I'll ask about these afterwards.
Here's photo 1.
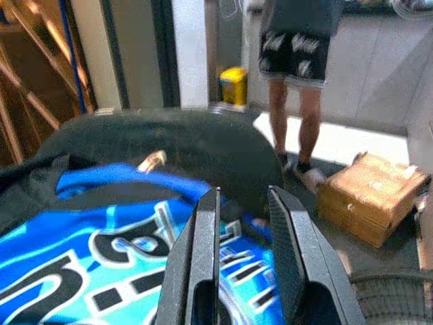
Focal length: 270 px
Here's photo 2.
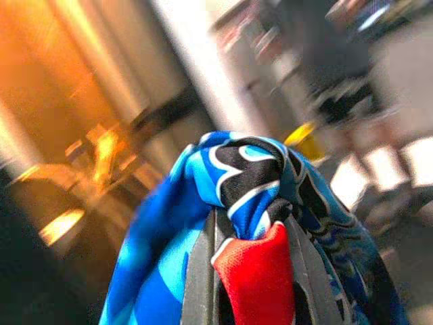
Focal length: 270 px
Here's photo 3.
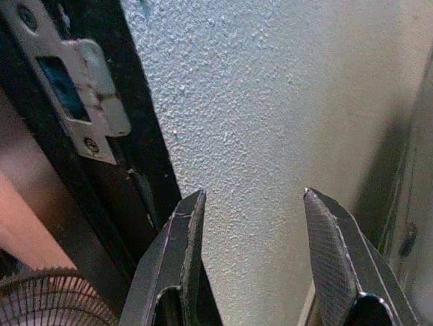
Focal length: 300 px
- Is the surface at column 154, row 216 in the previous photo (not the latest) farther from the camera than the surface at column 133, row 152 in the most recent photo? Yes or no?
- no
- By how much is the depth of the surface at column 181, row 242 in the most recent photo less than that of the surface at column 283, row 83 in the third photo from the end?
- 113.6 centimeters
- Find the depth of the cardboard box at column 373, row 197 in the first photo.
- 102.8 centimeters
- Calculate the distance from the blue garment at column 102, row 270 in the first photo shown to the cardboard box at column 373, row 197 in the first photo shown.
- 108.3 centimeters
